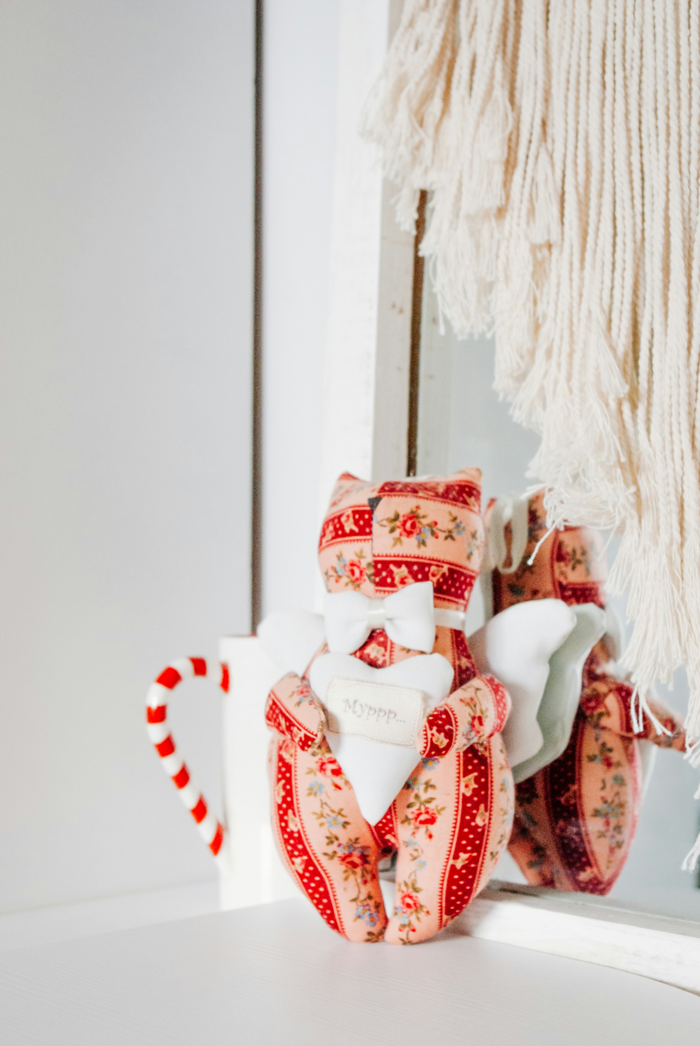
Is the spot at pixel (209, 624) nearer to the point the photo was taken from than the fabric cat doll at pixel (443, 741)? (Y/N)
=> N
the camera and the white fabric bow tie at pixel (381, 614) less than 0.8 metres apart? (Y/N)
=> Y
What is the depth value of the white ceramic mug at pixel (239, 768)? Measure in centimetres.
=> Around 48.2 centimetres.
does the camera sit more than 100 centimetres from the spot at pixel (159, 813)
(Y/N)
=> N
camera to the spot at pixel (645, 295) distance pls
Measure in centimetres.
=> 40.8 centimetres or so.
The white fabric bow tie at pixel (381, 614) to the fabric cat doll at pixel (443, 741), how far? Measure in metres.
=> 0.053 metres
